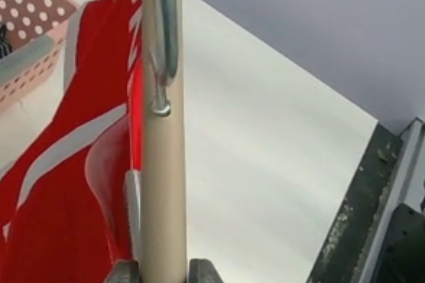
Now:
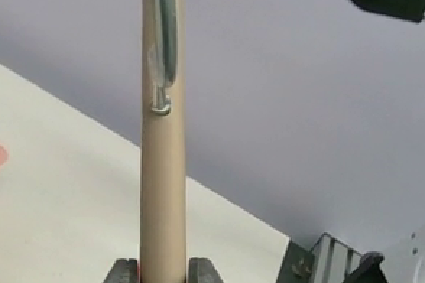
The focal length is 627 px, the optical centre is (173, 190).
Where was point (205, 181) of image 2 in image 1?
[296, 57]
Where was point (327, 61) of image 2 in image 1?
out of view
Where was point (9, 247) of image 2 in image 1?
hidden
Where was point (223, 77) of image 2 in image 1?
out of view
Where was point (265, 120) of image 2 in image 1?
out of view
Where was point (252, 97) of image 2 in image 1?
out of view
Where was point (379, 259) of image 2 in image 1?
out of view
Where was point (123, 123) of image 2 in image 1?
out of view
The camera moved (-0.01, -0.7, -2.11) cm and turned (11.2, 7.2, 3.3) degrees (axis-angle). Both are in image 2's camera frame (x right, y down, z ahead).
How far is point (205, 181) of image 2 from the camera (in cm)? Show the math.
In image 1: (296, 57)
Lens distortion: small
Corrected for the turn = (296, 57) rotated by (-11.2, -7.2, -3.3) degrees = (210, 178)
Parallax in x = 210 - 205 = 5 px, too small to triangulate
Depth ≈ 94.8 cm
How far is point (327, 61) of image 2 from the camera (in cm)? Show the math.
In image 1: out of view, so can't triangulate
Depth ≈ 82.6 cm
